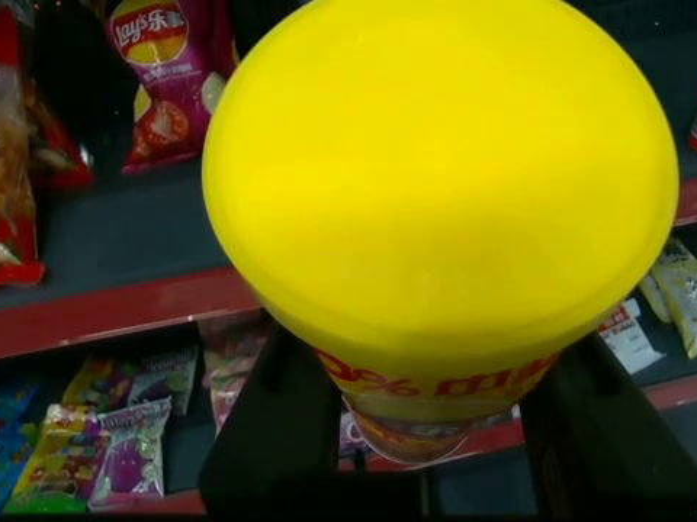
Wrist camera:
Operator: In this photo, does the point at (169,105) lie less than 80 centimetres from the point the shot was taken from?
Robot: yes
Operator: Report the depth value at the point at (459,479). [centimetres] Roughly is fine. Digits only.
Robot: 99
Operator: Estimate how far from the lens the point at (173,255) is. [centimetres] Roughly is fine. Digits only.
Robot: 40
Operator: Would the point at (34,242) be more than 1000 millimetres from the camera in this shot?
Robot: no
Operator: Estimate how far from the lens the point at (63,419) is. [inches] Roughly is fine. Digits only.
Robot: 30
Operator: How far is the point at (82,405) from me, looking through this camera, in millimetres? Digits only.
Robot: 785
